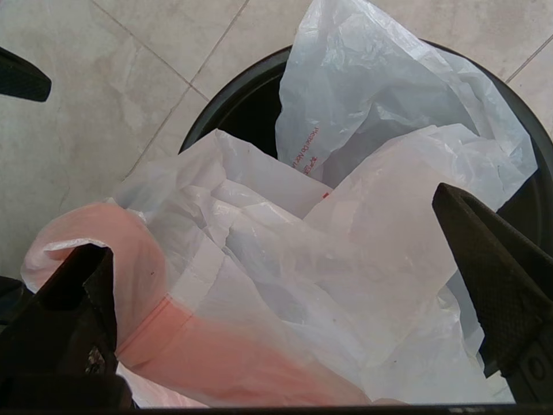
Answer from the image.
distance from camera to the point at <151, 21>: 49.4 cm.
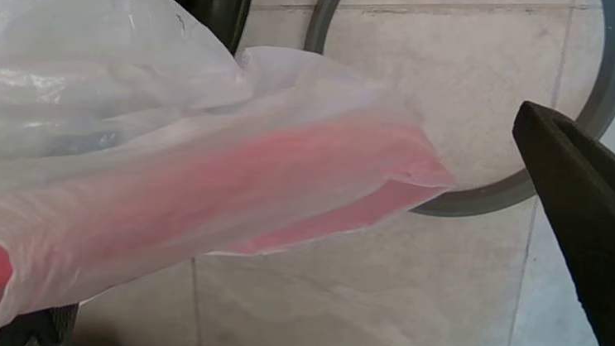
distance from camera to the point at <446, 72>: 41.8 cm.
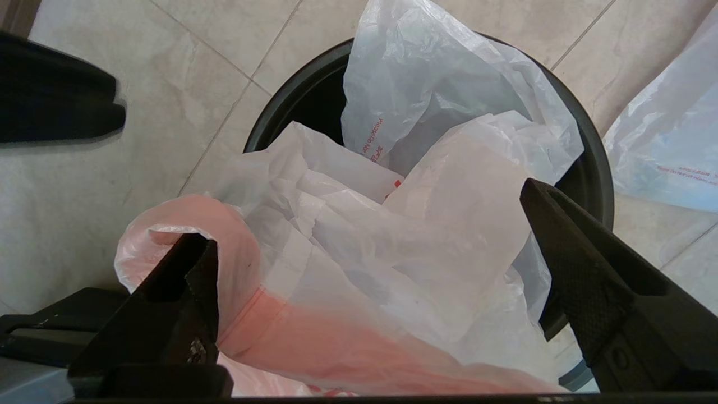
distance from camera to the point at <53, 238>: 60.5 cm.
